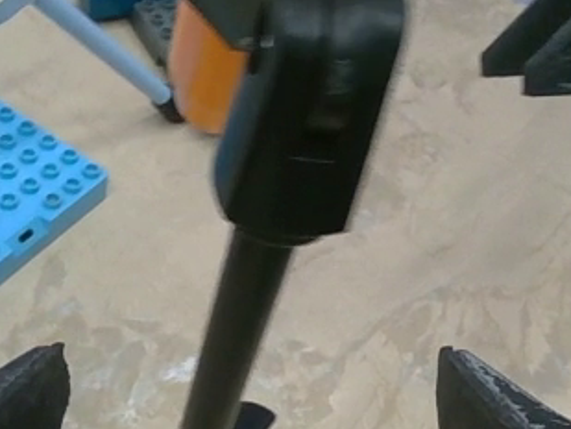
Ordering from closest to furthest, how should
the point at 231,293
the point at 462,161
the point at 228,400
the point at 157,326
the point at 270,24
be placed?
the point at 270,24, the point at 231,293, the point at 228,400, the point at 157,326, the point at 462,161

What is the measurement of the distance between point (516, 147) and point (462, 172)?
0.065 m

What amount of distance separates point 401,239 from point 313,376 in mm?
125

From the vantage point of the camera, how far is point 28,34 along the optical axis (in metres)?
0.547

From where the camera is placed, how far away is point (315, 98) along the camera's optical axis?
10.4cm

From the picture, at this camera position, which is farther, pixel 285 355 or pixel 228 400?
pixel 285 355

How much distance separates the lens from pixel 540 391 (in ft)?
1.498

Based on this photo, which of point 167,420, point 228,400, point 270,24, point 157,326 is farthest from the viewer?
point 157,326

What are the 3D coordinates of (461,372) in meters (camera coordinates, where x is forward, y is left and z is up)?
(0.127, -0.028, -0.025)

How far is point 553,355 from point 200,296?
21.6 cm

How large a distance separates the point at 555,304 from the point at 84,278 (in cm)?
29.3

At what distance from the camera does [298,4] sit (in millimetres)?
102

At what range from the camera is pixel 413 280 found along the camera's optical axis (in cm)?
48.7

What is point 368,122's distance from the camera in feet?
0.356

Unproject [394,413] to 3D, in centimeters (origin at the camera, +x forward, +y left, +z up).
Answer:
(42.1, -5.8, -10.6)

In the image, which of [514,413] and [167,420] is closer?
[514,413]

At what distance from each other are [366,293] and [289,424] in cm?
10.4

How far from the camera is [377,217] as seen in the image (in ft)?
1.693

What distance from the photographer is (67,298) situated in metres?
0.416

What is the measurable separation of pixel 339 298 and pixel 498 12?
0.401m

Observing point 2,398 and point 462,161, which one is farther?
point 462,161

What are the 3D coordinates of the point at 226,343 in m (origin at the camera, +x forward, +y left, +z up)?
(0.155, 0.011, -0.025)

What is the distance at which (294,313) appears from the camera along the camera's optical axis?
1.469ft
